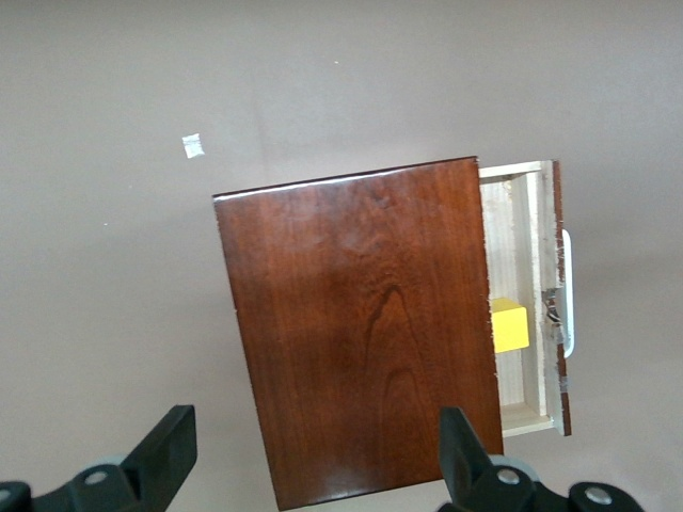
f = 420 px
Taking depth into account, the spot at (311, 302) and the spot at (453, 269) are 14.6 centimeters apart.
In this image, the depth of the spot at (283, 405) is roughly 42.5 centimeters.
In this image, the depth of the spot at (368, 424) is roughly 43.7 centimeters.
